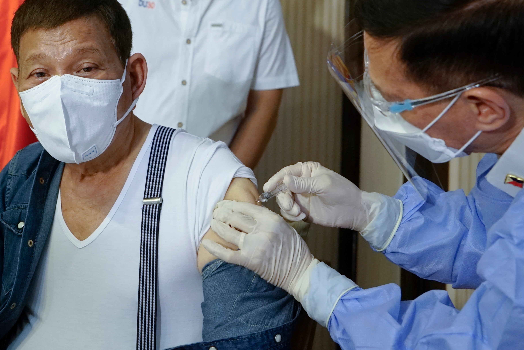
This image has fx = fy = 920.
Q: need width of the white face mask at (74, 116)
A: 0.135 metres
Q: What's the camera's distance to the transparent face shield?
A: 1.069 metres
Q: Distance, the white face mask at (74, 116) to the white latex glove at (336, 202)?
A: 0.354 metres
